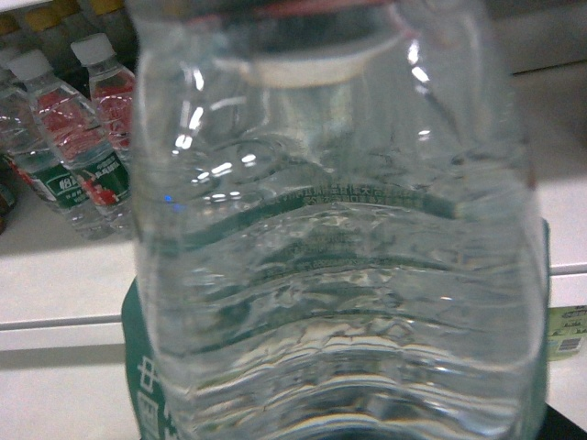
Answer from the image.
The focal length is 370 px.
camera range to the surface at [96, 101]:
15 inches.
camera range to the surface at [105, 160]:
15 inches.
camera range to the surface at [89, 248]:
20 inches.
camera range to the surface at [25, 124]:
15 inches.
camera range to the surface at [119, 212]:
17 inches.
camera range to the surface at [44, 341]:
16 inches.
